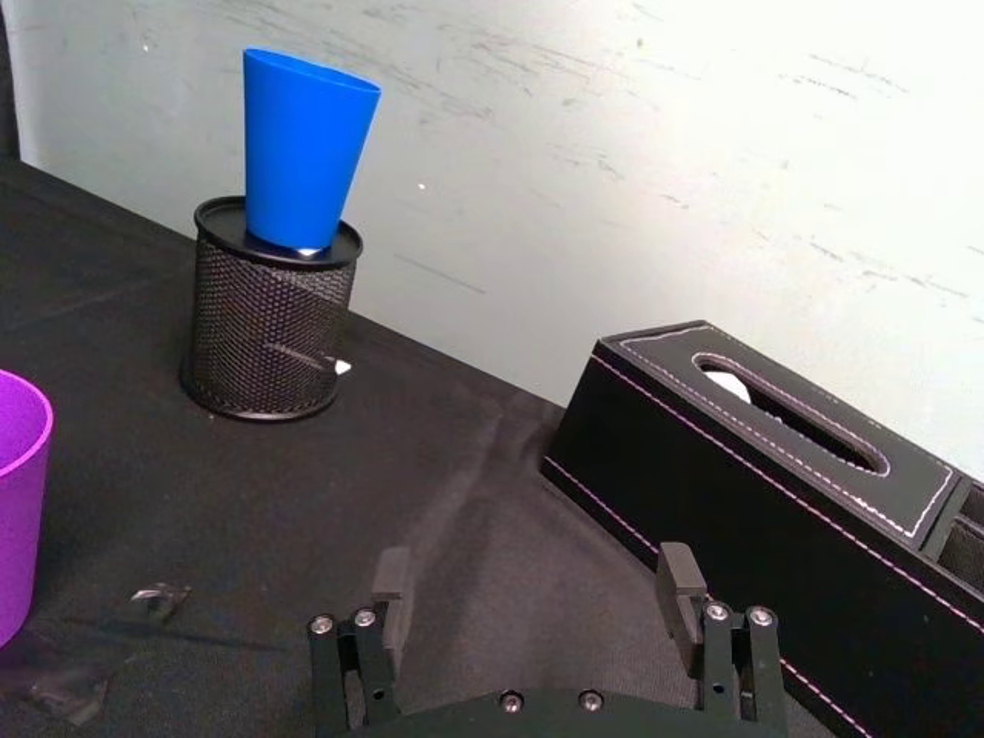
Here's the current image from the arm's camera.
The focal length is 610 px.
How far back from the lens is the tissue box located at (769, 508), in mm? 277 mm
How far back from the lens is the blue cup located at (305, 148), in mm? 271 mm
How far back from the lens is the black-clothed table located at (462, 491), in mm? 332 mm
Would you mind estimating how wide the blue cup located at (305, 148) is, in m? 0.051 m
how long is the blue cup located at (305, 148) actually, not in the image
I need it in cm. 9.5 cm
